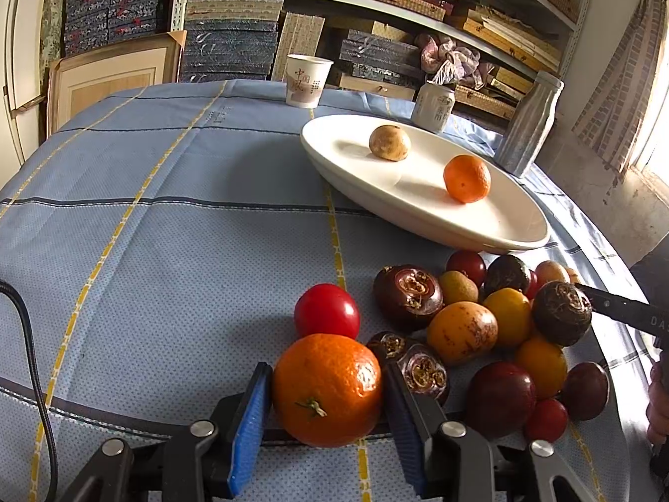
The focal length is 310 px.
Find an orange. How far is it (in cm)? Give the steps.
Location: (326, 378)
Endpoints: (272, 390), (381, 390)
Size in the image = 381 - 272 = 109 px
Actual size ~ 4.0 cm
Distance = focal length * actual size / size in the image = 310 * 4.0 / 109 = 11.4 cm
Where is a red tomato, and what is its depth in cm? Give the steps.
Location: (326, 308)
Endpoints: (294, 309), (358, 311)
Size in the image = sqrt((358 - 294)**2 + (311 - 309)**2) = 64 px
Actual size ~ 3.0 cm
Distance = focal length * actual size / size in the image = 310 * 3.0 / 64 = 14.5 cm
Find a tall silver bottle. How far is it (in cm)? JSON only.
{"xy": [529, 128], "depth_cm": 38.4}
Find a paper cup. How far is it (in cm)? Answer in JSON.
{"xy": [307, 72], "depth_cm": 36.9}
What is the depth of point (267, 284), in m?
0.175
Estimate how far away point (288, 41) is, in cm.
94.0
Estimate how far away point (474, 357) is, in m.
0.146
